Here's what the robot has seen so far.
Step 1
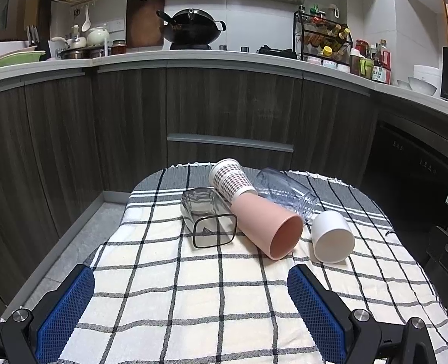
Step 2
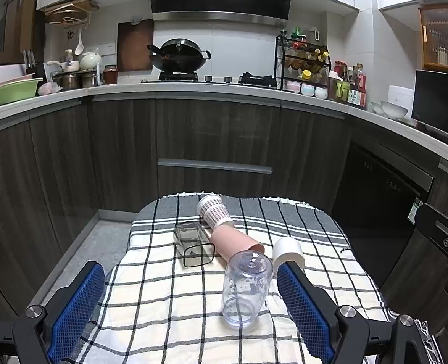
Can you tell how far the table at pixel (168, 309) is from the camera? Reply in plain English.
13.9 inches, roughly.
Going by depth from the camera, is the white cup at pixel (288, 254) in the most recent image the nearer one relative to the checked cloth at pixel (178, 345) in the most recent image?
no
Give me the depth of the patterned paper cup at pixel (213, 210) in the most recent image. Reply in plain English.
It's about 22.7 inches away.
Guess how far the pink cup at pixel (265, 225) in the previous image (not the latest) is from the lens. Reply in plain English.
Roughly 12.5 inches from the viewpoint.
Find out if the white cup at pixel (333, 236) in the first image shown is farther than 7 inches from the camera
yes
